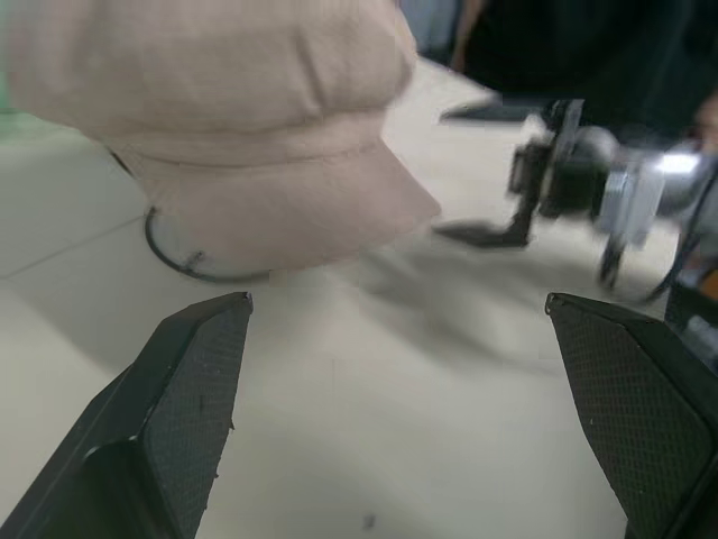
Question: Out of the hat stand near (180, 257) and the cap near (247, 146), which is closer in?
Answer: the cap

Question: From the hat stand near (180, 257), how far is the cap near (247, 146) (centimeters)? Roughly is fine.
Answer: roughly 16 cm

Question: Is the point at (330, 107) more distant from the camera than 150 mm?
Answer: yes

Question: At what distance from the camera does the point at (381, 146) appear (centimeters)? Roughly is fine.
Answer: roughly 24 cm

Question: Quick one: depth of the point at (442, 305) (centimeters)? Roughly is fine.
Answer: roughly 34 cm

